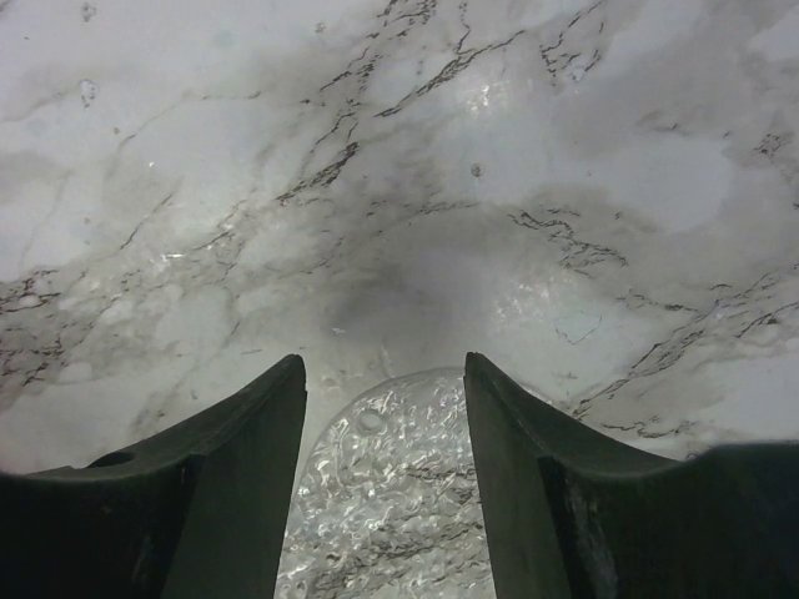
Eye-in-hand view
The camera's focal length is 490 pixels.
Is the tray at (x=388, y=501) within a radius of 50mm around the gripper fingertips?
no

